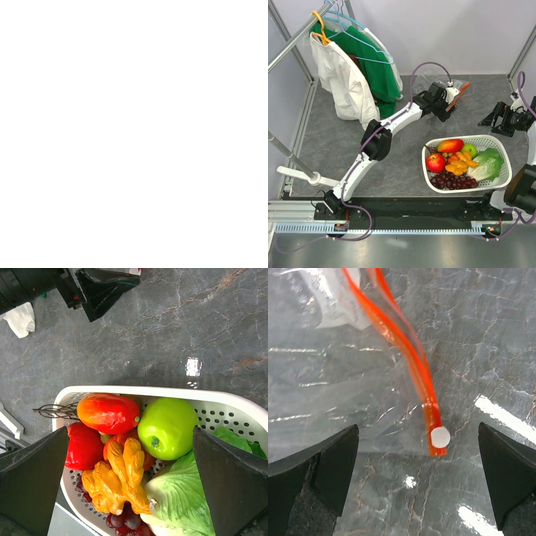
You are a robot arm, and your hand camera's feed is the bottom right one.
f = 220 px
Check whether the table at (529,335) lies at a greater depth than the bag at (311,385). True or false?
False.
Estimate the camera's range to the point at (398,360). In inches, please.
Looking through the camera, the point at (398,360) is about 7.3 inches away.
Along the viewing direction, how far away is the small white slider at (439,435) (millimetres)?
From the lens, the small white slider at (439,435) is about 164 millimetres away.
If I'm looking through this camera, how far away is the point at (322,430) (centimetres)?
In this image, the depth of the point at (322,430) is roughly 19.5 centimetres.
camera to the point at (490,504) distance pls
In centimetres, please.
Looking through the camera, the point at (490,504) is about 17.5 centimetres away.
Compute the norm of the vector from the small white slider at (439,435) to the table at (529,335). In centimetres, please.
The real-world distance between the small white slider at (439,435) and the table at (529,335) is approximately 11.1 centimetres.
